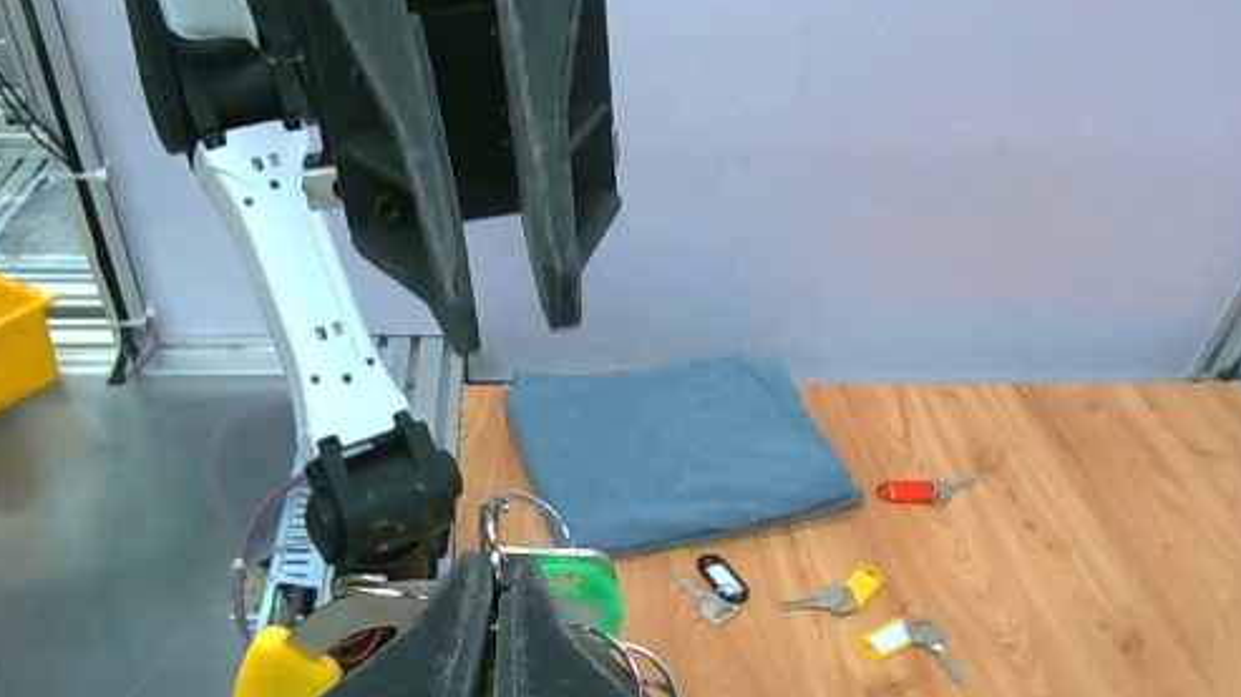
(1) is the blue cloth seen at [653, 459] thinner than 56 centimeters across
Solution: yes
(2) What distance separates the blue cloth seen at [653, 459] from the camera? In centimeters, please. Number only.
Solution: 77.5
